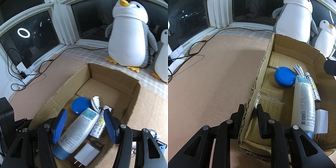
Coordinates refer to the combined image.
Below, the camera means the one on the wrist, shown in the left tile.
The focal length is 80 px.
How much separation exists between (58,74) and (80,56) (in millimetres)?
149

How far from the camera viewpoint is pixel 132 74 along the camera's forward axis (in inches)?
10.18

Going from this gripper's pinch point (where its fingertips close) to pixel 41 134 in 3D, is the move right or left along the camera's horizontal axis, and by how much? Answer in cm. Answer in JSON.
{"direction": "left", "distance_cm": 4.3}

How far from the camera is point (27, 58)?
13.57 inches

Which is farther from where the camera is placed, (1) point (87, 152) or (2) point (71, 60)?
(2) point (71, 60)

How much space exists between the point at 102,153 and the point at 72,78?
0.195 m

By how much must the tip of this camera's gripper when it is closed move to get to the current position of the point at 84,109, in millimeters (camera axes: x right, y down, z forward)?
(-2, 17, 70)

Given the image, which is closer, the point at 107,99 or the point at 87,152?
the point at 87,152

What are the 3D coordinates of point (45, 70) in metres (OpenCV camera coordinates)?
(-0.207, -0.078, 0.396)

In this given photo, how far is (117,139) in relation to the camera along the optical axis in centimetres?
5.7

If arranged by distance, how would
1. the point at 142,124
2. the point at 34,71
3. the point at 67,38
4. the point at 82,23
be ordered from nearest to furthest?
the point at 142,124, the point at 34,71, the point at 82,23, the point at 67,38

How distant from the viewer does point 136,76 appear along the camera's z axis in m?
0.249

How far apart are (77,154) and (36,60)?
55.3 centimetres

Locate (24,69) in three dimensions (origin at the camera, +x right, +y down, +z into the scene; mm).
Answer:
(-334, -87, 354)

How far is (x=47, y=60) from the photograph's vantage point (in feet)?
1.462

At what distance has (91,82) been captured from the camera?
26.3cm

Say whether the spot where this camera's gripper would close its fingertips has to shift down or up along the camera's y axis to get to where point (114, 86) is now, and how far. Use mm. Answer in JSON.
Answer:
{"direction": "up", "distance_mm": 39}

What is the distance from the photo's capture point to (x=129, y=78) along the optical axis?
0.176 m

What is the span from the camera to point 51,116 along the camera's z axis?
7.90 inches

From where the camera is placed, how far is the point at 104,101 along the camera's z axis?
212mm

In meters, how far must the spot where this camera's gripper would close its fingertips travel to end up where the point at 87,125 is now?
0.053

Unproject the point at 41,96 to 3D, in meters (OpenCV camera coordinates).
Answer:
(-0.169, 0.048, 0.282)

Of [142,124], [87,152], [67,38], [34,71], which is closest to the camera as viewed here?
[87,152]

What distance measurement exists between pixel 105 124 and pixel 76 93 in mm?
130

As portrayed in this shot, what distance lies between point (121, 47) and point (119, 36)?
41 mm

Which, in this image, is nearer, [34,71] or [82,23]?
[34,71]

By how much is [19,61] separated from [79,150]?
1.598 feet
